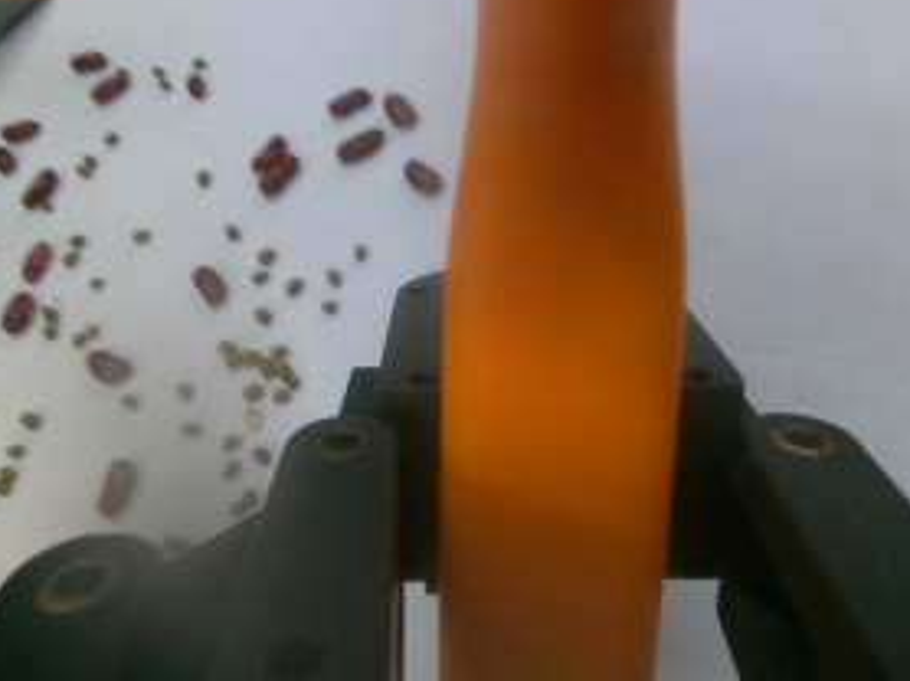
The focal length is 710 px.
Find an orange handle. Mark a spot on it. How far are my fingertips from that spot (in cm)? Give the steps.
Where the fingertips would meet: pixel (519, 341), depth ≈ 11.2 cm
Orange handle: pixel (567, 270), depth ≈ 7.1 cm
Forward = object depth - fingertip depth = 7.1 - 11.2 = -4.1 cm
Right of the fingertips ≈ 0.2 cm
Down from the fingertips ≈ -1.0 cm
Distance = √(forward² + right² + down²) = √((-4.1)² + 0.2² + (-1.0)²) = 4.2 cm
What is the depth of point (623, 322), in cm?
7.1
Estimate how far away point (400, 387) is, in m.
0.081
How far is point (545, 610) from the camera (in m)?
0.073
